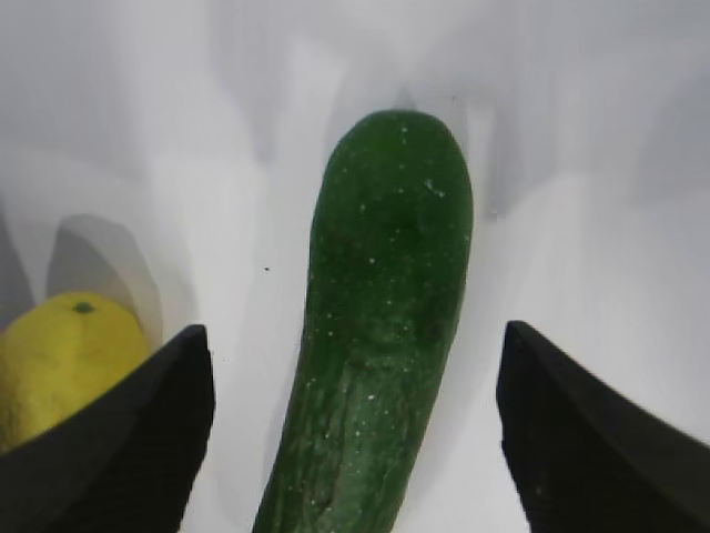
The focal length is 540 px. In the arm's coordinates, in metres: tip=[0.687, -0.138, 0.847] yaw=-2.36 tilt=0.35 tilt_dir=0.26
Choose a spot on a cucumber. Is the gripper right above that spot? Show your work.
Cucumber: at (383, 333)
Where the gripper would land: (369, 333)
Gap right in the picture ≈ 0.003 m
Gap up in the picture ≈ 0.000 m
Picture right, in the arm's axes = (cos(yaw), sin(yaw)) = (cos(-2.36), sin(-2.36)) = (-0.710, -0.704)
Picture up, in the arm's axes = (-sin(yaw), cos(yaw)) = (0.704, -0.710)
Move = gap right × picture right + gap up × picture up = 0.003 × (-0.710, -0.704) + 0.000 × (0.704, -0.710) = (-0.002, -0.002) m
Target = tip + move = (0.687, -0.138) + (-0.002, -0.002) = (0.685, -0.140) m
Length of the move = √((-0.002)² + (-0.002)²) = 0.003 m
Lined up (within 0.02 m)? 0.003 < 0.02, so yes
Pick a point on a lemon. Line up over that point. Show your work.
Lemon: at (61, 361)
Where the gripper would land: (369, 333)
Gap right in the picture ≈ -0.097 m
Gap up in the picture ≈ -0.021 m
Picture right, in the arm's axes = (cos(yaw), sin(yaw)) = (cos(-2.36), sin(-2.36)) = (-0.710, -0.704)
Picture up, in the arm's axes = (-sin(yaw), cos(yaw)) = (0.704, -0.710)
Move = gap right × picture right + gap up × picture up = -0.097 × (-0.710, -0.704) + (-0.021) × (0.704, -0.710) = (0.054, 0.083) m
Target = tip + move = (0.687, -0.138) + (0.054, 0.083) = (0.741, -0.055) m
Length of the move = √(0.054² + 0.083²) = 0.099 m
Lined up already (within 0.02 m)? 0.099 ≥ 0.02, so no
